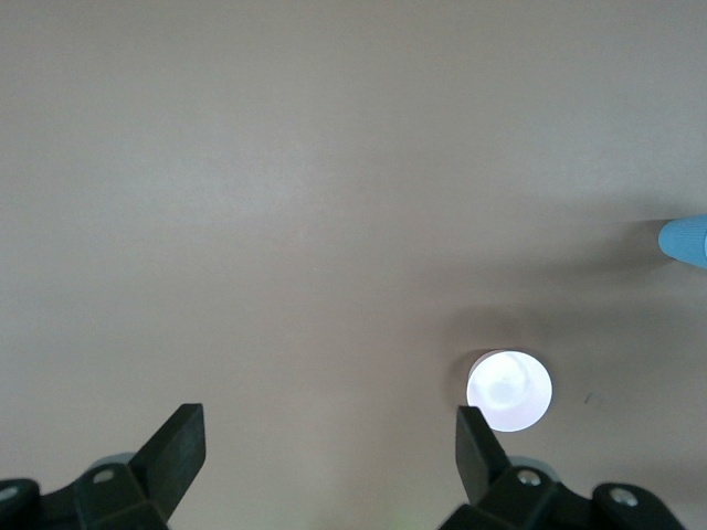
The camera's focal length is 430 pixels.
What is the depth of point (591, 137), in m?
0.590
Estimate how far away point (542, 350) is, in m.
0.632
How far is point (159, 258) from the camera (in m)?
0.641
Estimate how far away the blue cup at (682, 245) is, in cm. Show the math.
True span ≈ 5.6 cm
Edge pixels: (682, 219), (682, 261)
Span in the image = 261 − 219 = 42 px
Distance from the camera = focal length × true span ÷ span in the image = 430 × 5.6 ÷ 42 = 57.3 cm
